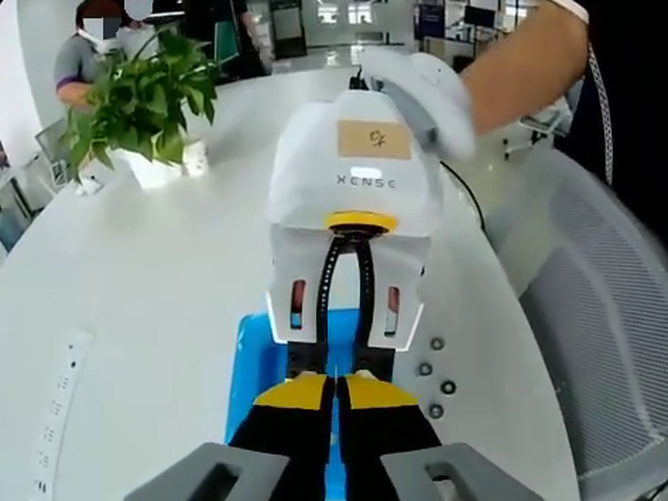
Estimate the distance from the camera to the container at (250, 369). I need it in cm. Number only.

25.8

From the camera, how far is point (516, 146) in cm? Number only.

225.1

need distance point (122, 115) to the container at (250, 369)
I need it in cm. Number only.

50.9

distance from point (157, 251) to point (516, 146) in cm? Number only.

284.8

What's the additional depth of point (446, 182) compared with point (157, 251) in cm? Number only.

8.2

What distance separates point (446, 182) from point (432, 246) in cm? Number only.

17.7

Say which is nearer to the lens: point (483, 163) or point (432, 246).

point (432, 246)

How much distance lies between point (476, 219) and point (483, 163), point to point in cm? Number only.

201.8

